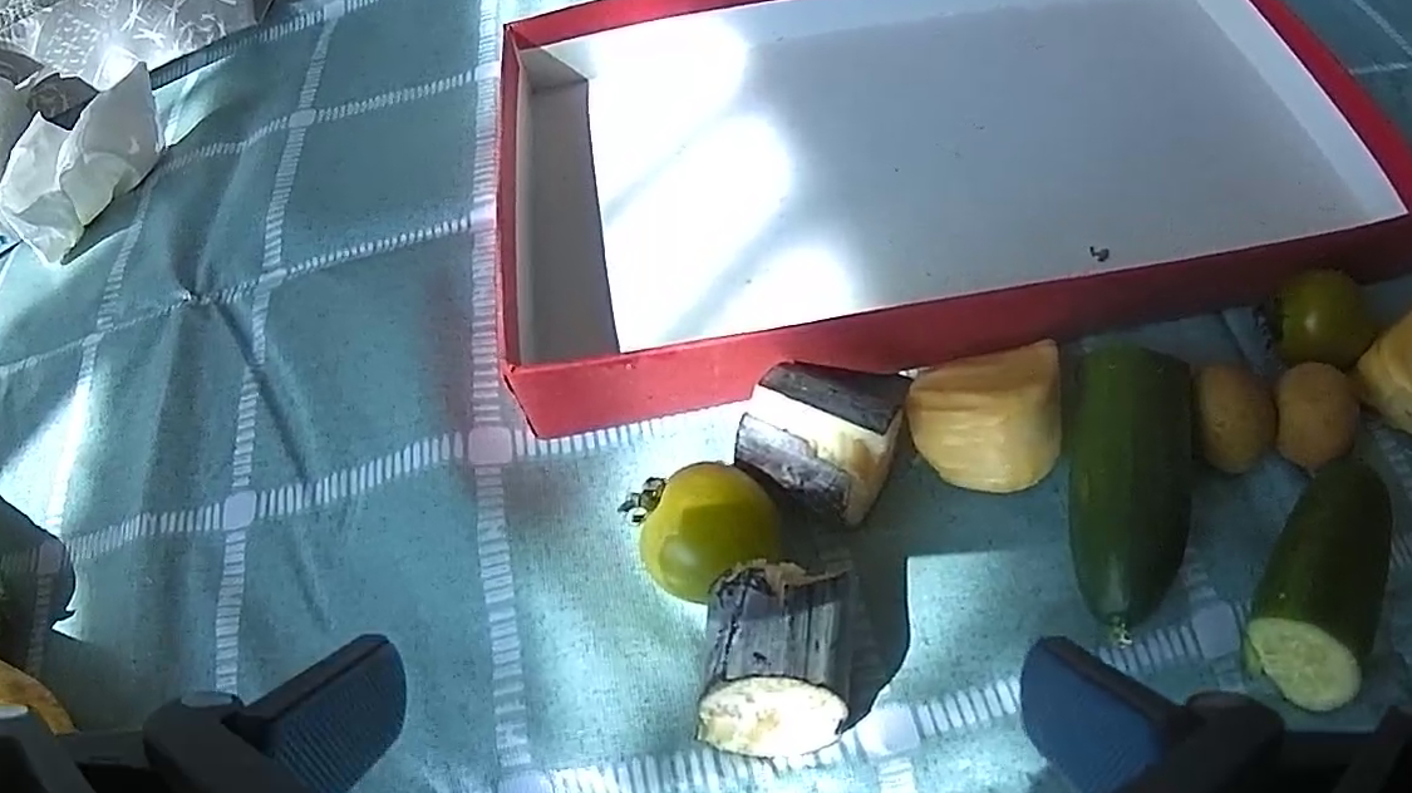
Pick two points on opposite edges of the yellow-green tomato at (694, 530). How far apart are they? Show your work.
Real size ≈ 3.4 cm
Edge pixels: (641, 562), (765, 490)
Size in pixels = √((765 - 641)² + (562 - 490)²) = 143 px
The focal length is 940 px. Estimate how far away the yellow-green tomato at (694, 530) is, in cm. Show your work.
Distance from the camera = focal length · real size / size in pixels = 940 · 3.4 / 143 = 22.3 cm
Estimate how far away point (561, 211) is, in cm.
32.3
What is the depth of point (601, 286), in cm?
29.9
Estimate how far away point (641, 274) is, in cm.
30.1
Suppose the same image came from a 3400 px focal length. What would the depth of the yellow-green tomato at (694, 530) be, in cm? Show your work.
Distance from the camera = focal length · real size / size in pixels = 3400 · 3.4 / 143 = 80.8 cm
